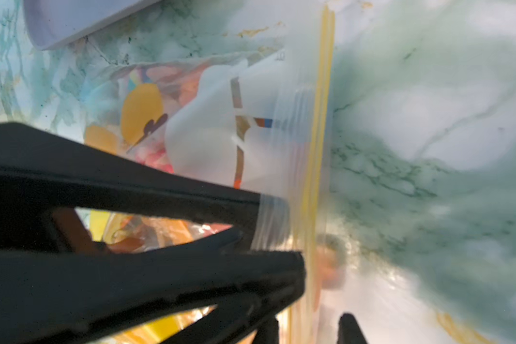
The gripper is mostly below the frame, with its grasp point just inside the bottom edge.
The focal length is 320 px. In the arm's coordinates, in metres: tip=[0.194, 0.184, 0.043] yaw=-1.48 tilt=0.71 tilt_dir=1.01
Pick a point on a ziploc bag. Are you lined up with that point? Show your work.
Ziploc bag: pixel (220, 118)
Going straight down, the gripper lands at: (354, 283)
Gap right in the image ≈ -0.043 m
Gap up in the image ≈ 0.059 m
Image right, in the arm's axes = (cos(yaw), sin(yaw)) = (cos(-1.48), sin(-1.48)) = (0.091, -0.996)
Image up, in the arm's axes = (-sin(yaw), cos(yaw)) = (0.996, 0.091)
Move = gap right × image right + gap up × image up = -0.043 × (0.091, -0.996) + 0.059 × (0.996, 0.091) = (0.055, 0.048) m
New position = tip + move = (0.194, 0.184) + (0.055, 0.048) = (0.249, 0.232) m
Distance to move = √(0.055² + 0.048²) = 0.073 m
Lined up (within 0.02 m)? 0.073 ≥ 0.02, so no
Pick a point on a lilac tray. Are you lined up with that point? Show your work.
Lilac tray: pixel (69, 5)
Going straight down, the gripper lands at: (354, 283)
Gap right in the image ≈ -0.230 m
Gap up in the image ≈ 0.140 m
Image right, in the arm's axes = (cos(yaw), sin(yaw)) = (cos(-1.48), sin(-1.48)) = (0.091, -0.996)
Image up, in the arm's axes = (-sin(yaw), cos(yaw)) = (0.996, 0.091)
Move = gap right × image right + gap up × image up = -0.230 × (0.091, -0.996) + 0.140 × (0.996, 0.091) = (0.119, 0.242) m
New position = tip + move = (0.194, 0.184) + (0.119, 0.242) = (0.313, 0.426) m
Distance to move = √(0.119² + 0.242²) = 0.270 m
Lined up (within 0.02 m)? 0.270 ≥ 0.02, so no
